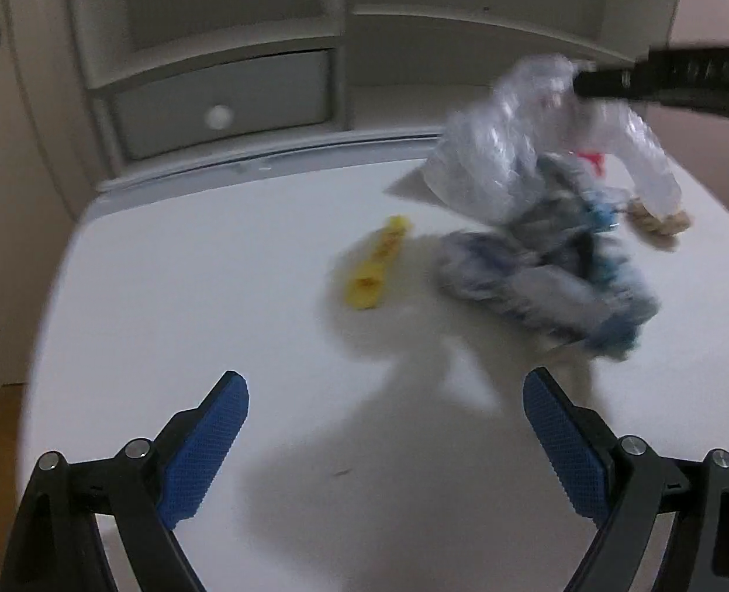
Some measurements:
what is distance of the spot at pixel x=398, y=139 to the camera
Answer in millimetres.
Answer: 339
Where along the depth axis is the spot at pixel x=191, y=328, counting from the camera, in millimetres?
Answer: 194
How much distance separates the camera from the spot at pixel x=552, y=481, in millimetres?
Answer: 141
